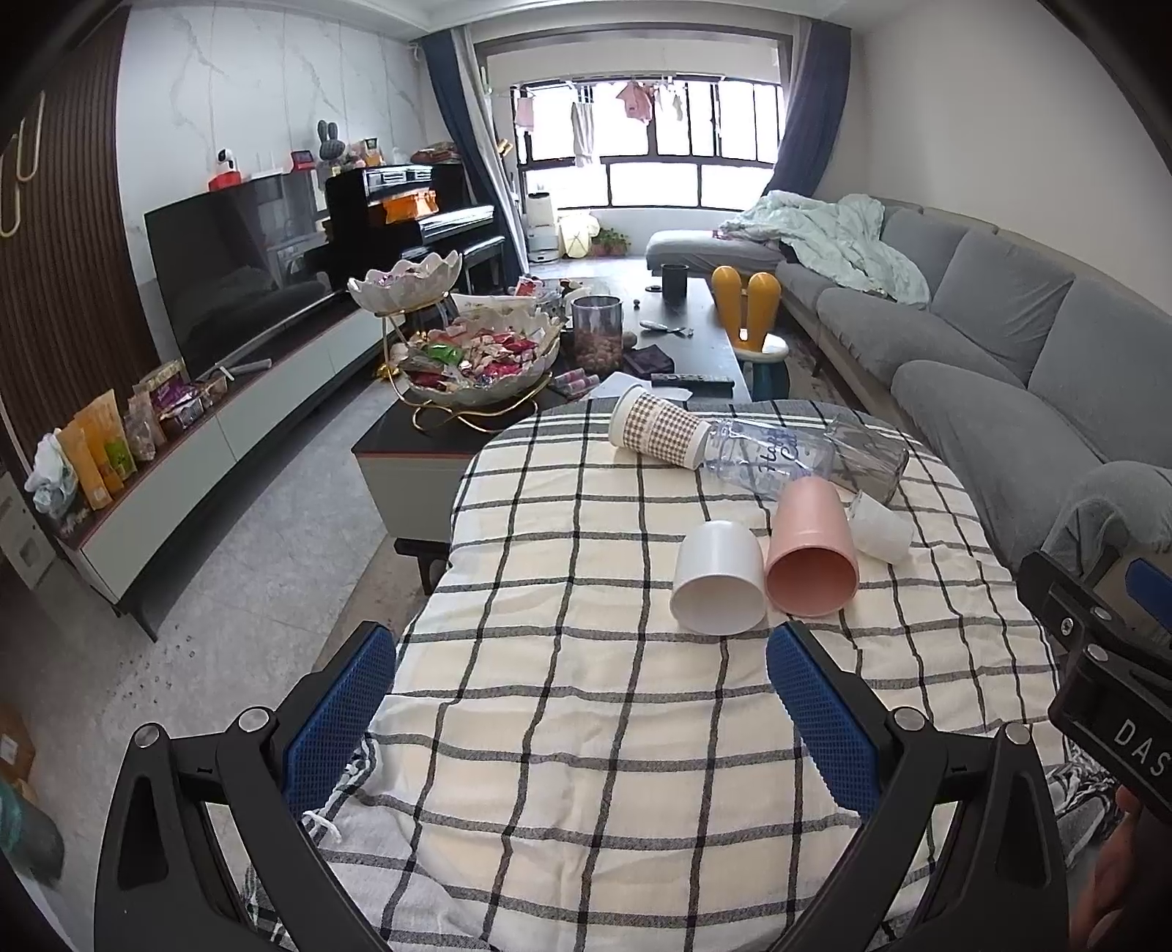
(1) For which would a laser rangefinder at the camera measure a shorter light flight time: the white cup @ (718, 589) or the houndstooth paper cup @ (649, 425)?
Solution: The white cup.
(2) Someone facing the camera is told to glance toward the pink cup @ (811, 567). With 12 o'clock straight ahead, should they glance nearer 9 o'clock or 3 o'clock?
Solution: 9 o'clock.
